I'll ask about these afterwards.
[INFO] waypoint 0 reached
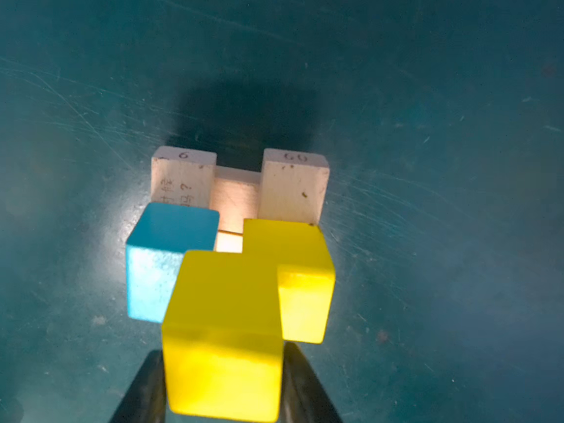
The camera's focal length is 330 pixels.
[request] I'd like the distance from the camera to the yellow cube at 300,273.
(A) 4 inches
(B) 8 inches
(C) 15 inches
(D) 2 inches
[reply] A
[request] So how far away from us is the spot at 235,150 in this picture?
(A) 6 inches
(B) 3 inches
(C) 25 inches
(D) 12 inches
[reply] A
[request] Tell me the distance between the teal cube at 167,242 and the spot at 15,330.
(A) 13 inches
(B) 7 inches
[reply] B
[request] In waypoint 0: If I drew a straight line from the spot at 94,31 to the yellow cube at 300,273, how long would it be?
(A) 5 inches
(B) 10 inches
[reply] A
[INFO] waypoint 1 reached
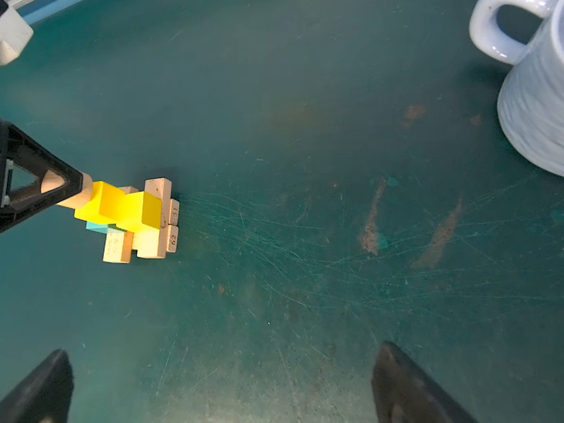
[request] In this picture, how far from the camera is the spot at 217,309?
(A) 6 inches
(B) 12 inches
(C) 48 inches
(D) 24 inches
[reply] B
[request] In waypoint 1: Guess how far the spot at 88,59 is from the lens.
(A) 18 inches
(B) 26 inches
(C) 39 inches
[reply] A
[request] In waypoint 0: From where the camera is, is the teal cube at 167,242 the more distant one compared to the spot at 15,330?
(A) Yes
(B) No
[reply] B
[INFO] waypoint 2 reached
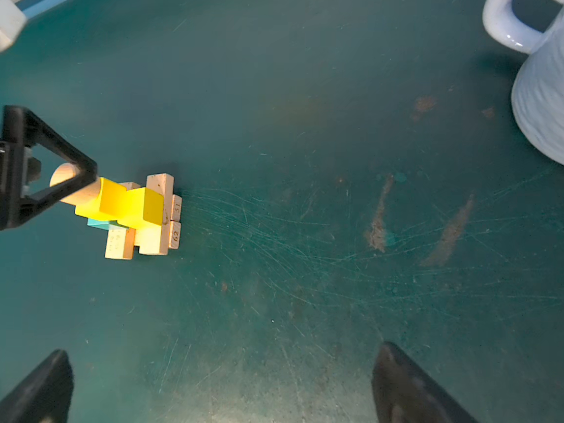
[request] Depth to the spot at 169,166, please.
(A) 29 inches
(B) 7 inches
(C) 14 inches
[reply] C
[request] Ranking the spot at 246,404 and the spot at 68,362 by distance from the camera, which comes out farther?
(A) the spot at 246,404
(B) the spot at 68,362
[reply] A
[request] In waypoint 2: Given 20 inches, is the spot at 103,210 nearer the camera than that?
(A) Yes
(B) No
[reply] A
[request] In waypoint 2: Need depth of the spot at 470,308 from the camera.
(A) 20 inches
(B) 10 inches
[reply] B
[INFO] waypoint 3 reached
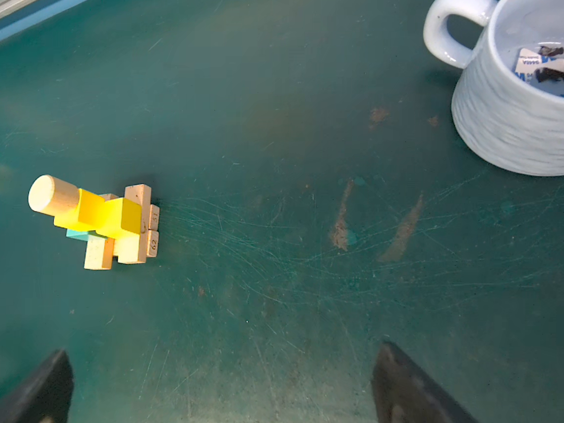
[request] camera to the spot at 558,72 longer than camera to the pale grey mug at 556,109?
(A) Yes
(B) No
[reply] A
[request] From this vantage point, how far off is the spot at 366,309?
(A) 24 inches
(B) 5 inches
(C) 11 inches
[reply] C
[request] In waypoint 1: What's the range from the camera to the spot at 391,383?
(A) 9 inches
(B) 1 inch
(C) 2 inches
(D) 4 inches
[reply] D
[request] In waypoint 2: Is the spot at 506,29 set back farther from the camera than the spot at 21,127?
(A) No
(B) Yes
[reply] B
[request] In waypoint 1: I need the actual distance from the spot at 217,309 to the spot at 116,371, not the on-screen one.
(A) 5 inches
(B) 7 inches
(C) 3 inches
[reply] A
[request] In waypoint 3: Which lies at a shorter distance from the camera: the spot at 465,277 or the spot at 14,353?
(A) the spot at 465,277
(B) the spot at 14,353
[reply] A
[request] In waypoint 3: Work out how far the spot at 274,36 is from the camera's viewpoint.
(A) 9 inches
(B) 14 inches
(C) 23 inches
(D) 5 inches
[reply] B
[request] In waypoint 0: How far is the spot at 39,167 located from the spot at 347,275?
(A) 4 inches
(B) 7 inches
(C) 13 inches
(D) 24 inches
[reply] B
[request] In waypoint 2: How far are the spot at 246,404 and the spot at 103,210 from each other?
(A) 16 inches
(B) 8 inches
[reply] B
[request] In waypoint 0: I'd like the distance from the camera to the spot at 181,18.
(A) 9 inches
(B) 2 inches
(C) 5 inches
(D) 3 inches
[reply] C
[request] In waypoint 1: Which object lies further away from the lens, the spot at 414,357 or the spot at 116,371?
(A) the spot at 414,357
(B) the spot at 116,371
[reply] B
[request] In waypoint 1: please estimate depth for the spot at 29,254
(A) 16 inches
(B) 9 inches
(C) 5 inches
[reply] A
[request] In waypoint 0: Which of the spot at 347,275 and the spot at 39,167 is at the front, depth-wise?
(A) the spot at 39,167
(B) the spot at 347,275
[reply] A
